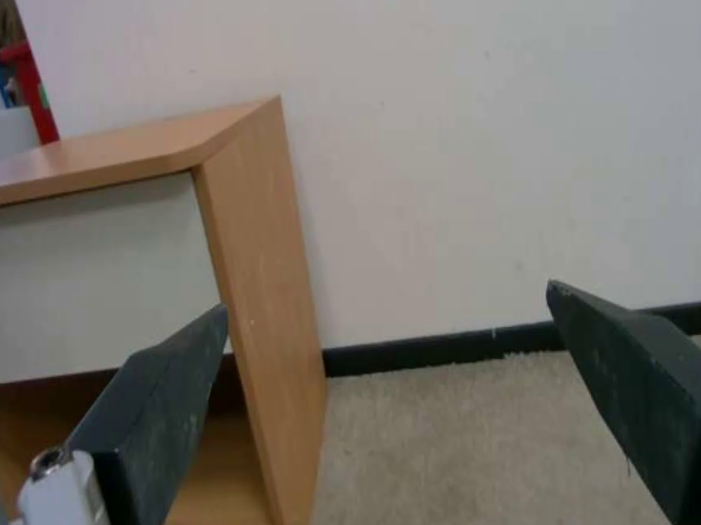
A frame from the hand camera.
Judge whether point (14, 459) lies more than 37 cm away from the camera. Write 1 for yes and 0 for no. 1
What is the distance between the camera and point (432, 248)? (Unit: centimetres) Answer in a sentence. From where the picture was taken, point (432, 248) is about 77.8 cm away.
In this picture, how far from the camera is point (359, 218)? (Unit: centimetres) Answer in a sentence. Point (359, 218) is at a depth of 76.2 cm.
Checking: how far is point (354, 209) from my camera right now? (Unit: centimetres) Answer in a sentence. The camera sees point (354, 209) at a depth of 75.7 cm.
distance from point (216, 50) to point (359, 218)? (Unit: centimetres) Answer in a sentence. The Euclidean distance from point (216, 50) to point (359, 218) measures 33.3 cm.
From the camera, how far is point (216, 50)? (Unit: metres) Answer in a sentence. In camera coordinates, point (216, 50) has a depth of 0.677 m.
